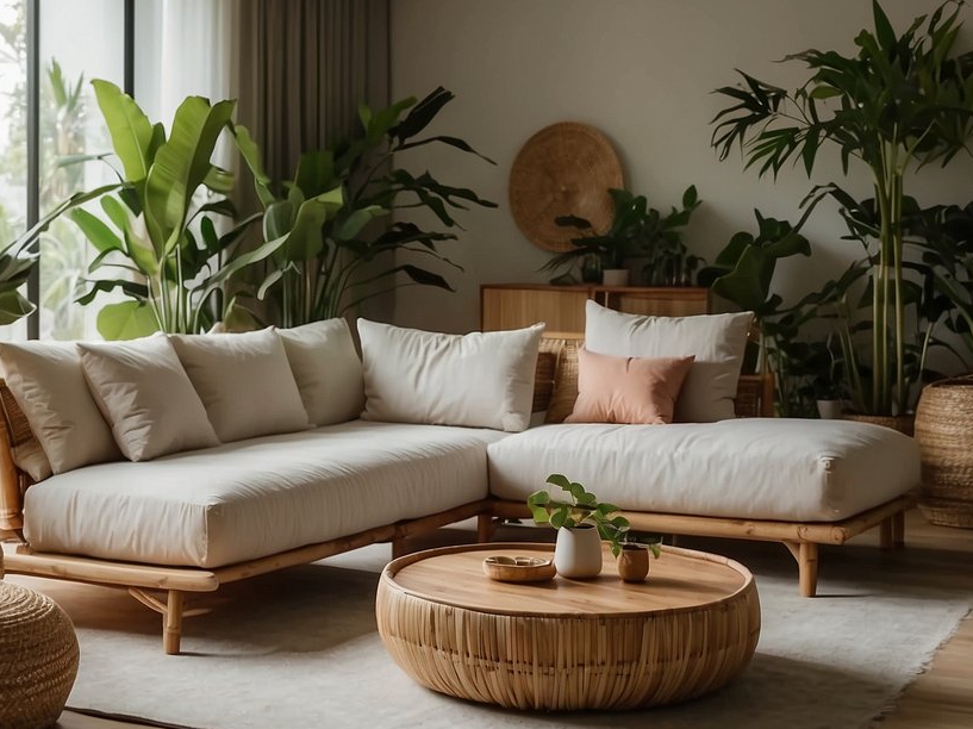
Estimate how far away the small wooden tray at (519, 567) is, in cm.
380.9
